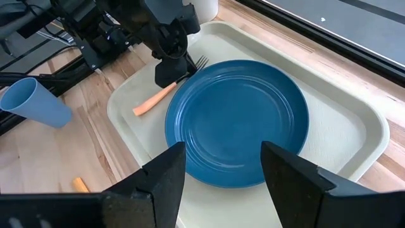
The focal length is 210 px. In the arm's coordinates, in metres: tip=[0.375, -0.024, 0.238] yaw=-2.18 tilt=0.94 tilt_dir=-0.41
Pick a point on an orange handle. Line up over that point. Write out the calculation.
Orange handle: pixel (152, 101)
Spot straight below the gripper: (255, 207)
Error right in the image ≈ -0.192 m
Error up in the image ≈ 0.216 m
Image right, in the arm's axes = (cos(yaw), sin(yaw)) = (cos(-2.18), sin(-2.18)) = (-0.572, -0.820)
Image up, in the arm's axes = (-sin(yaw), cos(yaw)) = (0.820, -0.572)
Move = error right · image right + error up · image up = -0.192 · (-0.572, -0.820) + 0.216 · (0.820, -0.572) = (0.287, 0.034) m
New position = tip + move = (0.375, -0.024) + (0.287, 0.034) = (0.662, 0.010) m
Distance to move = √(0.287² + 0.034²) = 0.289 m
Lined up already (within 0.02 m)? 0.289 ≥ 0.02, so no
